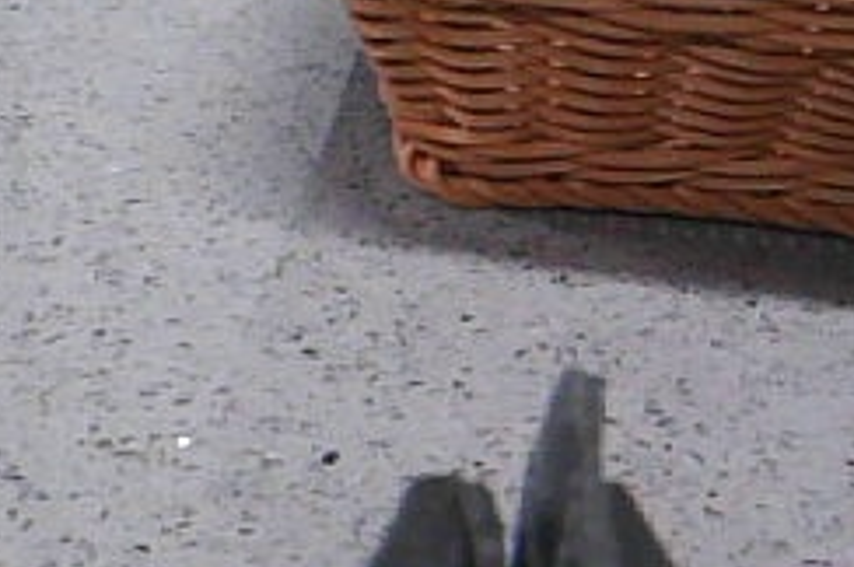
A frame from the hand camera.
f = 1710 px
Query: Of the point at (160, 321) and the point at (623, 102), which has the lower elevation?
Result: The point at (160, 321)
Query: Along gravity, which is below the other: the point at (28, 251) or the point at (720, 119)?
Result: The point at (28, 251)
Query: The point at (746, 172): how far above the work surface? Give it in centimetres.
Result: 1.7 centimetres
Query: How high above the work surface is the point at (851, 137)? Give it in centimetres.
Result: 2.9 centimetres
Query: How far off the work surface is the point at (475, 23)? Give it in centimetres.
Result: 4.4 centimetres
